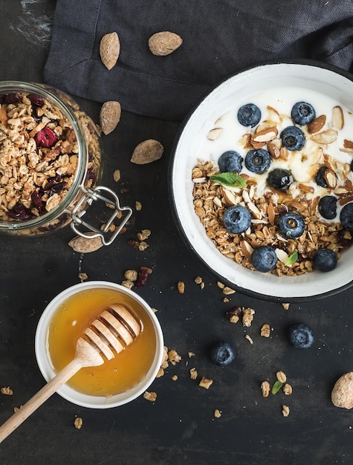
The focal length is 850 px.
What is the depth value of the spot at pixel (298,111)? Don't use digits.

Fifty-four centimetres

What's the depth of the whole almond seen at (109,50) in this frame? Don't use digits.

Fifty-seven centimetres

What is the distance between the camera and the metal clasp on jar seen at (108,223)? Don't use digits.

Fifty-three centimetres

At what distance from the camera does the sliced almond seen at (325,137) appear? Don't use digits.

Fifty-four centimetres

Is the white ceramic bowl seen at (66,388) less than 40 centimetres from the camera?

No

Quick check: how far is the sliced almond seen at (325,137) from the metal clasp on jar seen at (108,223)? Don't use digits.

Fifteen centimetres

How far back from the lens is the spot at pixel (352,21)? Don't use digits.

Fifty-five centimetres

